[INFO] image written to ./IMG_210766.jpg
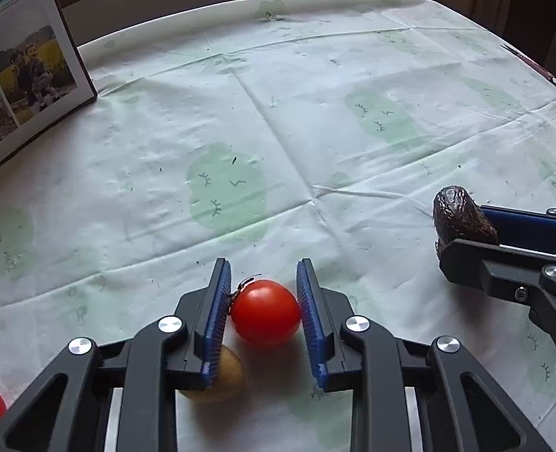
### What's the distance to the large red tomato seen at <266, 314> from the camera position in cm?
10.6 cm.

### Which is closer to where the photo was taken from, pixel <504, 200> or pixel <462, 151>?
Pixel <504, 200>.

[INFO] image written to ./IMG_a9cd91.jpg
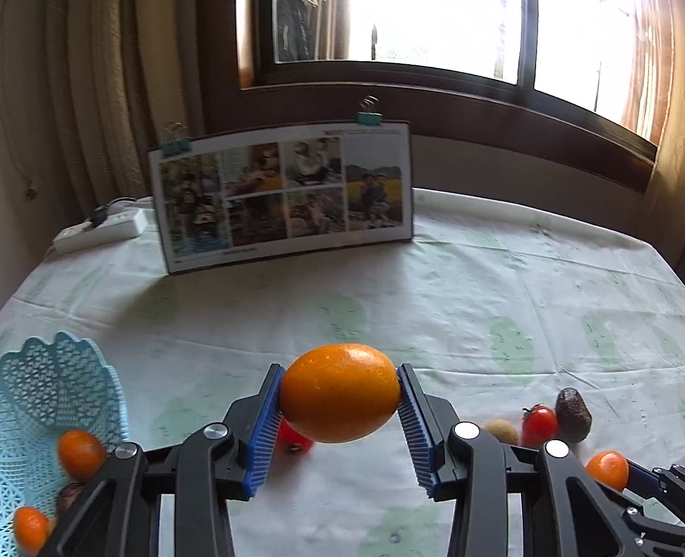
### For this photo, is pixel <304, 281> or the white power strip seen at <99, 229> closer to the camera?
Pixel <304, 281>.

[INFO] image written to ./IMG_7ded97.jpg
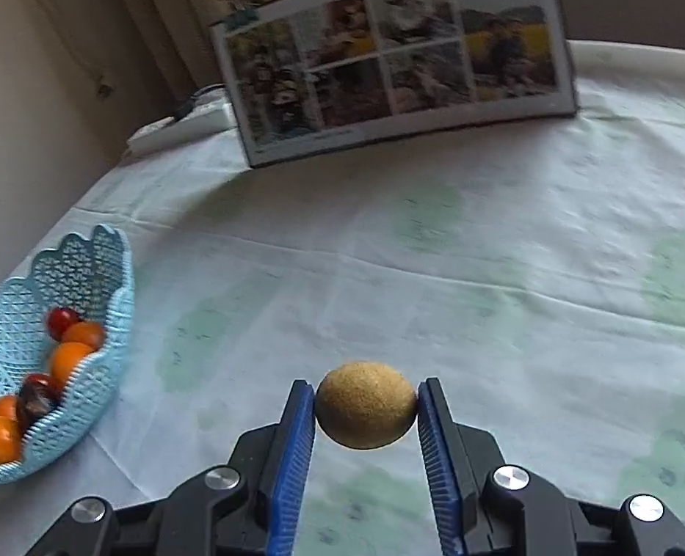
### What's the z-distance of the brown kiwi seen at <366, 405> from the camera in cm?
11.3 cm.

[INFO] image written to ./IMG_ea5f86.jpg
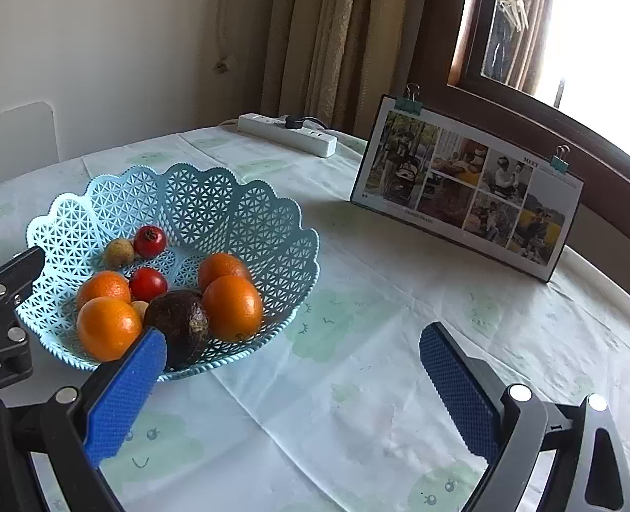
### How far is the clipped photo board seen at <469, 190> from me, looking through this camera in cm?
34.5 cm.

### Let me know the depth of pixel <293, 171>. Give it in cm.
43.0 cm.

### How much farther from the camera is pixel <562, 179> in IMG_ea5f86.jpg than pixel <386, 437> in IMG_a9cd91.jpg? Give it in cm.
12.0 cm.

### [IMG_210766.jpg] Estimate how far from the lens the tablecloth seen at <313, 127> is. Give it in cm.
18.8 cm.

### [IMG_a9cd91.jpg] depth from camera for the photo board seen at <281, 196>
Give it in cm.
31.7 cm.

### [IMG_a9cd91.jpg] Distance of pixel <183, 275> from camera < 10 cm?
No.

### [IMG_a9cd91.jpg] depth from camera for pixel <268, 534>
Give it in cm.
12.6 cm.

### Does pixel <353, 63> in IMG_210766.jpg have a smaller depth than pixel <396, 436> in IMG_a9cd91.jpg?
No.

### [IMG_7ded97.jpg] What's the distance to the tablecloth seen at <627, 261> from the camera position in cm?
19.4 cm.

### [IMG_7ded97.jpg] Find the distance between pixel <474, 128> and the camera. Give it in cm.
32.8 cm.

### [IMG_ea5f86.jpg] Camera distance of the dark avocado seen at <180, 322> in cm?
14.7 cm.

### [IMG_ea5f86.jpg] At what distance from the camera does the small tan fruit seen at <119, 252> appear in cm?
21.3 cm.

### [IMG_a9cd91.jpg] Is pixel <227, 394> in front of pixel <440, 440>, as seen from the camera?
No.

